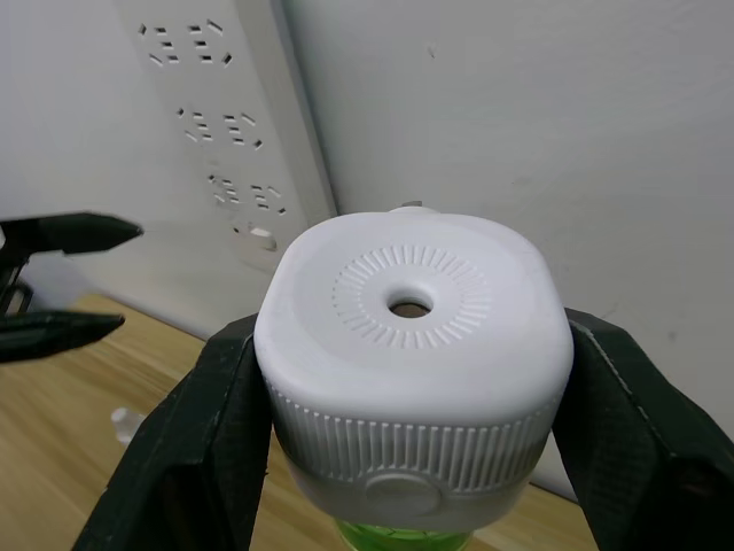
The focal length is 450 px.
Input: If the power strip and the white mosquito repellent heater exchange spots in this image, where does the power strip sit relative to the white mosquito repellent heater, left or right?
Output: right
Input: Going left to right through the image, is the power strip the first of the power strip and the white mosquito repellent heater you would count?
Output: yes
